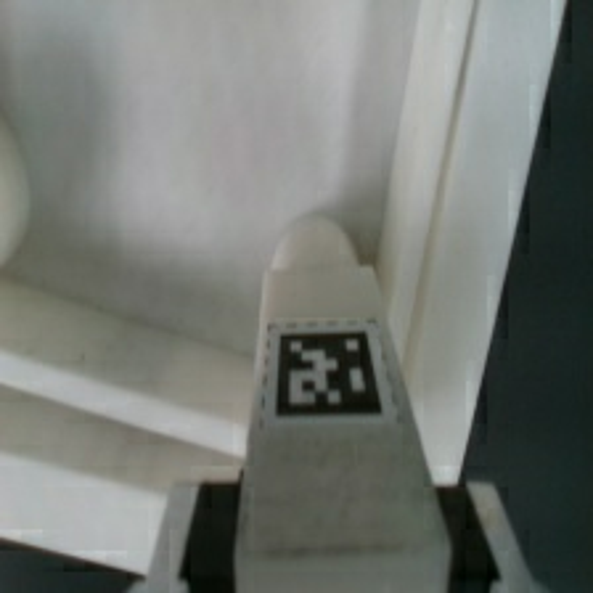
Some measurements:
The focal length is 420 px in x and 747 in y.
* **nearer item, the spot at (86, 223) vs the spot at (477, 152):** the spot at (477, 152)
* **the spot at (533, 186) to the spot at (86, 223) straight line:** 15.1 centimeters
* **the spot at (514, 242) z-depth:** 14.7 centimeters
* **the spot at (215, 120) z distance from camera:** 13.4 centimeters
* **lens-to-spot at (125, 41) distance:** 12.9 centimeters
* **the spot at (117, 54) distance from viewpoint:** 13.0 centimeters
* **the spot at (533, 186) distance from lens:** 14.3 centimeters
